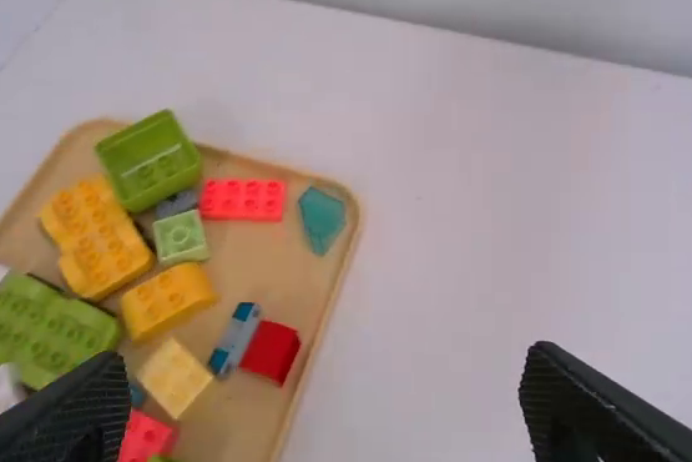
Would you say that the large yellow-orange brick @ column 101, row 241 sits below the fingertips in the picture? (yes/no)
No.
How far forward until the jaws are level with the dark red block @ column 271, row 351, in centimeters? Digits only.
15.6
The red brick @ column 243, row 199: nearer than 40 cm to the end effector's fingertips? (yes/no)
Yes.
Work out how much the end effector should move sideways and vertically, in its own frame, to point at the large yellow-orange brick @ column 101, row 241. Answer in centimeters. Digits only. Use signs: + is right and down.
(-15.9, 11.0)
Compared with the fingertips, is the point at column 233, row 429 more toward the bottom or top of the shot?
Bottom.
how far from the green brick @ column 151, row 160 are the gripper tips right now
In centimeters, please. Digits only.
32.7
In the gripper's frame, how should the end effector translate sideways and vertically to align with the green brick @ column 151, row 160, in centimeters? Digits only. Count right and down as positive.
(-13.6, 7.1)
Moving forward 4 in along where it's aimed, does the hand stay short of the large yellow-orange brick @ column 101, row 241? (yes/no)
Yes.
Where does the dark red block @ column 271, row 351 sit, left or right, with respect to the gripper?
left
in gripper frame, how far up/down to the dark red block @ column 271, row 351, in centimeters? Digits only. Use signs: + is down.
14.3
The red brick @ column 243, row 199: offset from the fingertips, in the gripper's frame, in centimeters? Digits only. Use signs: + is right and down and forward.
(-6.1, 9.3, 26.4)
